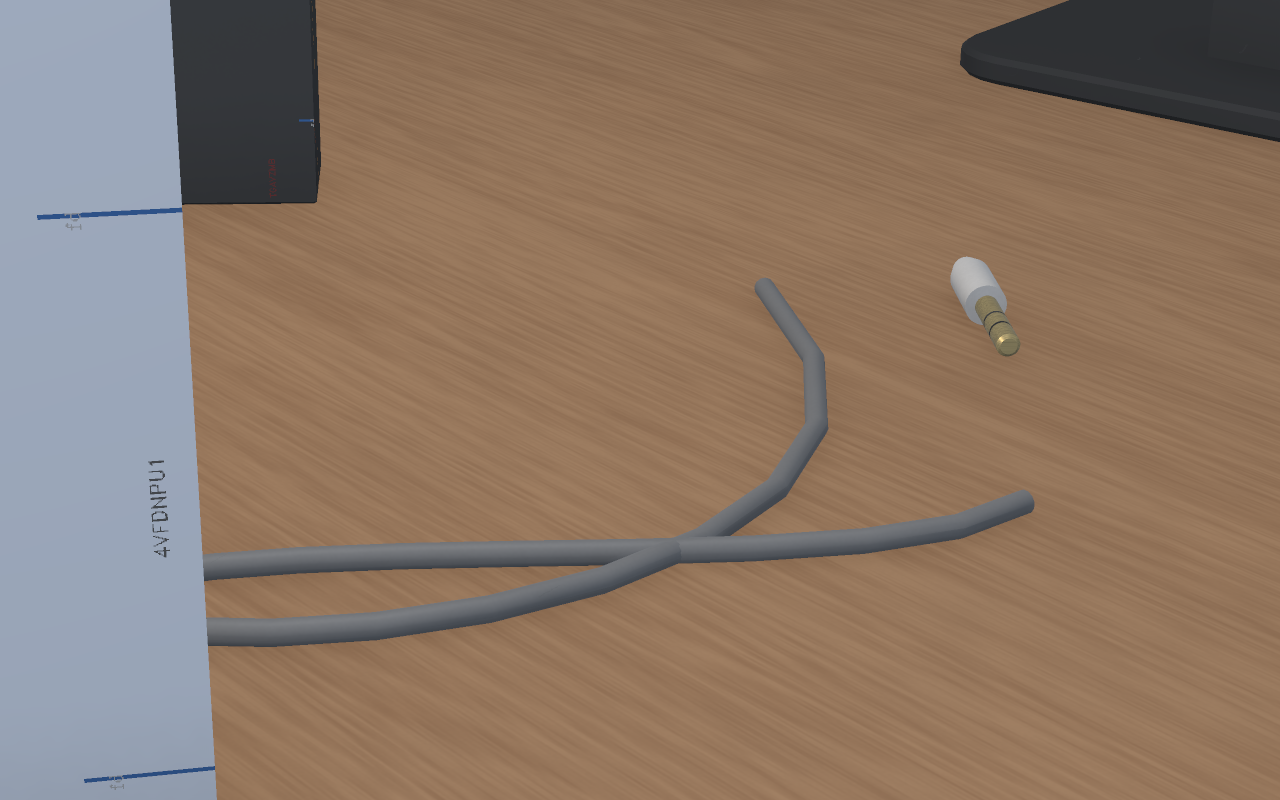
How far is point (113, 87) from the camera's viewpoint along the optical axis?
0.35 m

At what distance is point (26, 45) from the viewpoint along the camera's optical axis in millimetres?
343

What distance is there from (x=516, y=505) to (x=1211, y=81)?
0.41m

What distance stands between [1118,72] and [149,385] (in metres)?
0.56

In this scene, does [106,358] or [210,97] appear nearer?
[106,358]

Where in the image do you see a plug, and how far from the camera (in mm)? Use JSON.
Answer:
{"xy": [984, 302], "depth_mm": 645}

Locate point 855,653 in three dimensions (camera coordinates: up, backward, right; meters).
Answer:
(-0.051, -0.483, 0.043)

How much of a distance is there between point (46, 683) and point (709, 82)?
0.53 m

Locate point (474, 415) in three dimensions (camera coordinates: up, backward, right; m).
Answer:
(-0.004, -0.591, -0.040)

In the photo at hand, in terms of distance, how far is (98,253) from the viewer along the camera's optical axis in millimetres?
357

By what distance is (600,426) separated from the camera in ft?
1.92

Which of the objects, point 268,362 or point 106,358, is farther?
point 268,362

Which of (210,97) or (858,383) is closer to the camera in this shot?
(858,383)

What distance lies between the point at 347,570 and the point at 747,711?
9.9 centimetres

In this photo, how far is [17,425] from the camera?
1.197 feet

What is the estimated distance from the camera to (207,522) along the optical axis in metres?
0.53

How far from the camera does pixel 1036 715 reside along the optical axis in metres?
0.46

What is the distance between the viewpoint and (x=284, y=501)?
544 millimetres
